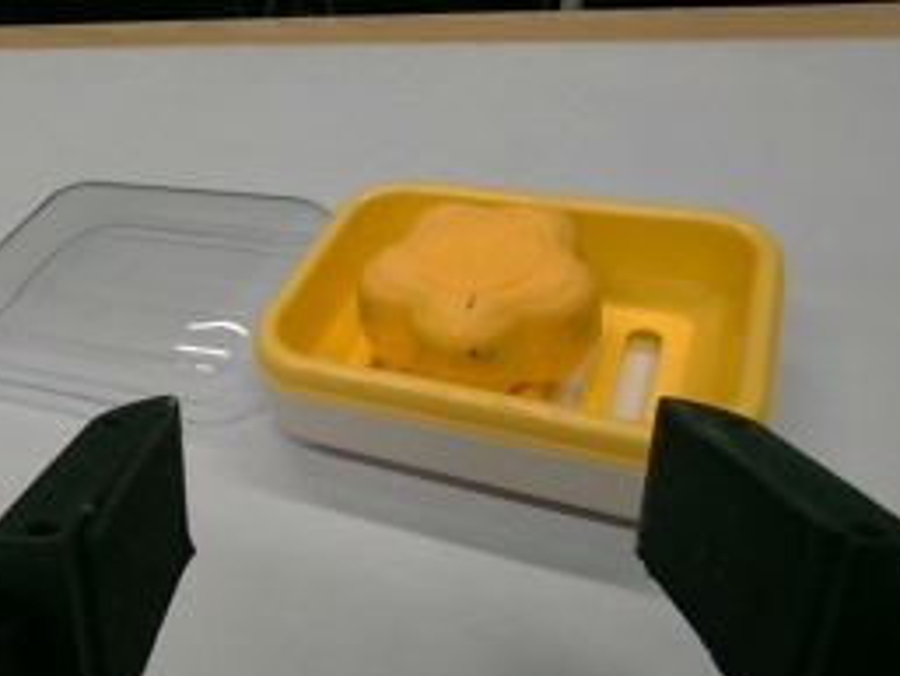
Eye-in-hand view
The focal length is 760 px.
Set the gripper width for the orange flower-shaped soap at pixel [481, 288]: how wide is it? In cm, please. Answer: 6.3
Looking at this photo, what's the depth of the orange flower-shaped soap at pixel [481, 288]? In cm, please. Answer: 18.8
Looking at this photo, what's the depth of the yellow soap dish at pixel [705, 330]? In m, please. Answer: 0.217
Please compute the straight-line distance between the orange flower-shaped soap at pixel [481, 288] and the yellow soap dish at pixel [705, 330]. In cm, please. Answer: 7.5
